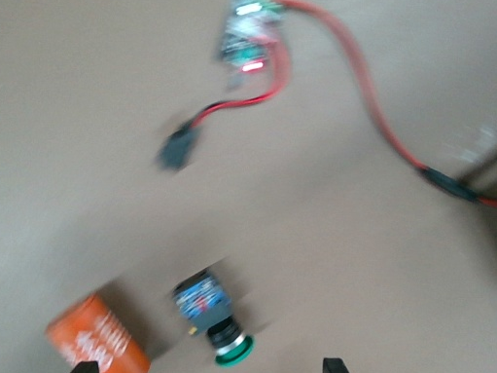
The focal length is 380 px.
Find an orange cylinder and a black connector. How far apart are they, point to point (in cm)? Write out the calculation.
Orange cylinder: at (86, 333), depth: about 28.9 cm
Black connector: at (174, 152), depth: about 29.4 cm
Gap across the image: about 15.6 cm
Depth gap = 29.4 - 28.9 = 0.5 cm
Straight-line distance = sqrt(gap across the image^2 + depth gap^2) = sqrt(15.6^2 + 0.5^2) = 15.6 cm
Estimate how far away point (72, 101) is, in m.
0.290
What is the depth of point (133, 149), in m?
0.301
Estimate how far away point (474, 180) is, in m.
0.327
